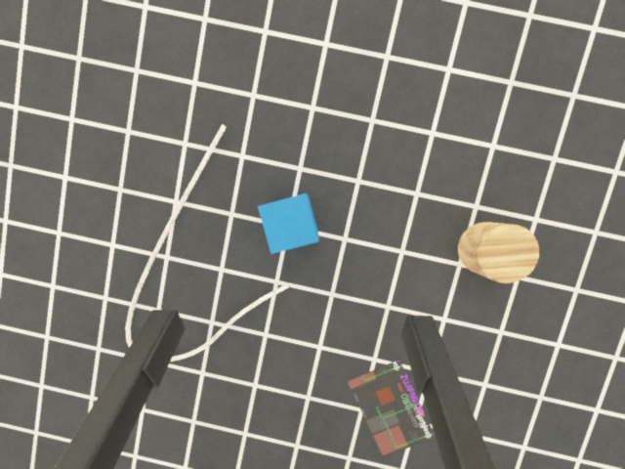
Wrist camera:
is the card located at (391, 408) further away than 600 mm from cam
Yes or no?

No

What's the depth of the cylinder located at (499, 251) in this frame (millimeters)? Tell me briefly.

204 mm.

Is the point at (75, 267) more remote from the camera than the cube located at (289, 223)? Yes or no?

Yes

When you look at this photo, can you tell me which of the two, the point at (404, 386) or the point at (285, 244), is positioned farther away from the camera that took it? Tell me briefly.

The point at (404, 386) is deeper.

From the camera, how far is the point at (132, 161) (millimeters)? Tell me briefly.

The depth is 241 mm.

From the camera, how far is the point at (293, 116) (millimeters)? Tell me briefly.

Estimated at 232 mm.

What is the true 3D distance from the card located at (391, 408) to the cube located at (289, 223) (millimeters)? Tell me briefly.

Close to 205 mm.

